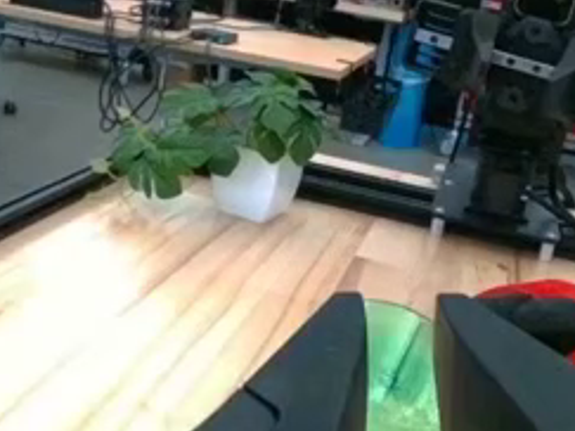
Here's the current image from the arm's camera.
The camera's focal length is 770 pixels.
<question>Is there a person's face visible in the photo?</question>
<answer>No, there isn't.</answer>
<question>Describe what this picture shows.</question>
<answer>A dark two-fingered gripper is held over a wooden tabletop with a green item and a red item near it, a leafy plant in a white pot behind, and black robotic equipment and desks in the background.</answer>
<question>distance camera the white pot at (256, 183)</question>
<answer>The depth is 0.679 m.</answer>
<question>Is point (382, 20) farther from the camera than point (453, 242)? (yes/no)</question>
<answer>Yes</answer>
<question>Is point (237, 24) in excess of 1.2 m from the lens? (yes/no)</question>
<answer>Yes</answer>
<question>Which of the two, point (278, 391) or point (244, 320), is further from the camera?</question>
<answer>point (244, 320)</answer>
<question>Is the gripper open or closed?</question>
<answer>The gripper is partly open, with a gap between its two dark fingers.</answer>
